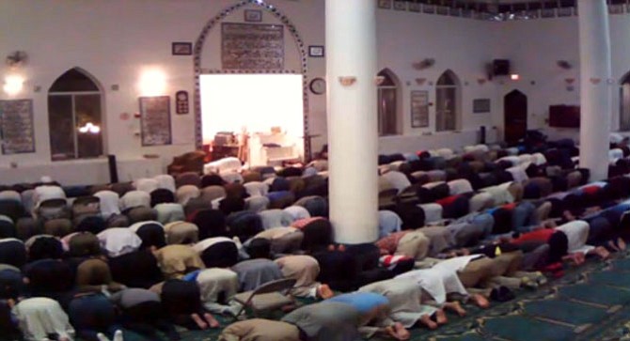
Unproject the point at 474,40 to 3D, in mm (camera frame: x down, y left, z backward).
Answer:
(-3389, -4163, -20594)

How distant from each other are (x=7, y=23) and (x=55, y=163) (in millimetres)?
2418

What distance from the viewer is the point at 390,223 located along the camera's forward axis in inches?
400

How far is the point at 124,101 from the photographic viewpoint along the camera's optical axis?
14156 millimetres

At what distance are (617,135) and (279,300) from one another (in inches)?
561

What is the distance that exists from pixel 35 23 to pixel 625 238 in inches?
382

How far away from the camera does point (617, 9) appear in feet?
63.0

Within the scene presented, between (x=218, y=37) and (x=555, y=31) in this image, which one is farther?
(x=555, y=31)

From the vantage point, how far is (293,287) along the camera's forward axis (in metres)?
7.71

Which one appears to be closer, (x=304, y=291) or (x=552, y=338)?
(x=552, y=338)

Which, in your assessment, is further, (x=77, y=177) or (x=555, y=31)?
(x=555, y=31)

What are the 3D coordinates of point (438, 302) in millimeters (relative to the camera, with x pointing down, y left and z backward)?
(1215, -1133, -7223)

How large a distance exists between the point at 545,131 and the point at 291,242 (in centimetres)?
1317

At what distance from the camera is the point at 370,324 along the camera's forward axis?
6.77 m

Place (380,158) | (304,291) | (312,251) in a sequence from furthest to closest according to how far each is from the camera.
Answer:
(380,158) → (312,251) → (304,291)

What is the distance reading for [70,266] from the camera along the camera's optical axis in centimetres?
759

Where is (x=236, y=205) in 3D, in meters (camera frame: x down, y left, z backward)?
(0.48, 1.08, -10.86)

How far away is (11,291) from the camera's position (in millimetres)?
7168

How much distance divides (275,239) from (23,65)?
21.1 feet

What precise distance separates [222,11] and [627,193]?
8.07m

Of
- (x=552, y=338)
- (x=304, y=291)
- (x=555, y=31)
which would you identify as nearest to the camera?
(x=552, y=338)

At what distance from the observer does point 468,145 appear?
66.4ft

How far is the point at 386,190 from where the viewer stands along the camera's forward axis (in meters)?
11.9
